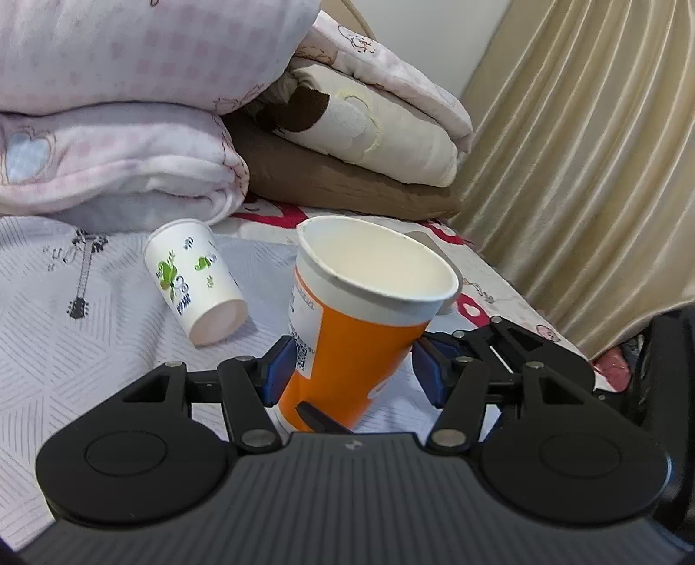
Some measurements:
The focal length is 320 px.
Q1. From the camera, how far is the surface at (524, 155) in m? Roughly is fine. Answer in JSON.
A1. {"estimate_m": 1.07}

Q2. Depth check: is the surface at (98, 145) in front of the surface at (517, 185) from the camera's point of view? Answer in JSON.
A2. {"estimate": true}

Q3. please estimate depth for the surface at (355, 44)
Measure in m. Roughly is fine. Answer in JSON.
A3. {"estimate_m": 0.46}

